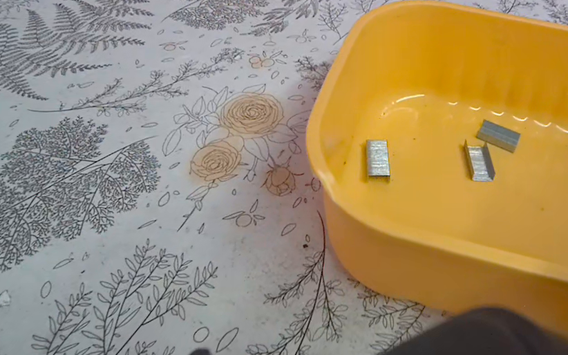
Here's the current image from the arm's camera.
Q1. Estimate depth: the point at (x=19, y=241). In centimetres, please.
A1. 25.9

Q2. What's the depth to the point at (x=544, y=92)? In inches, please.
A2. 10.4

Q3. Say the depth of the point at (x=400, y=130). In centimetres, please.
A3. 28.2

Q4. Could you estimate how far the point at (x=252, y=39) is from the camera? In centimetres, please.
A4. 35.9

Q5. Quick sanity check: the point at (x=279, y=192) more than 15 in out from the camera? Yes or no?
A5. no

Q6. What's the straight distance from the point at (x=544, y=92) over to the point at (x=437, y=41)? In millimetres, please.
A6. 76

